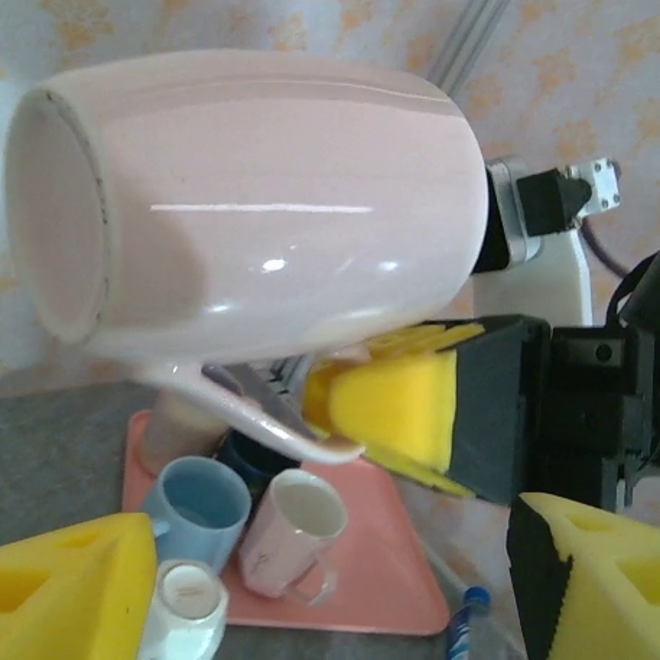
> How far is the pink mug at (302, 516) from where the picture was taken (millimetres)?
565 mm
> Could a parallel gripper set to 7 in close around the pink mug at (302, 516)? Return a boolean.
true
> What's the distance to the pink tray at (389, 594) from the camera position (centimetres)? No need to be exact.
65 cm
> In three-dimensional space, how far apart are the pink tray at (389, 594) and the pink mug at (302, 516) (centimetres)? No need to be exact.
18 cm
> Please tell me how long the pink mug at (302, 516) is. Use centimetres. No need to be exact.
12 cm
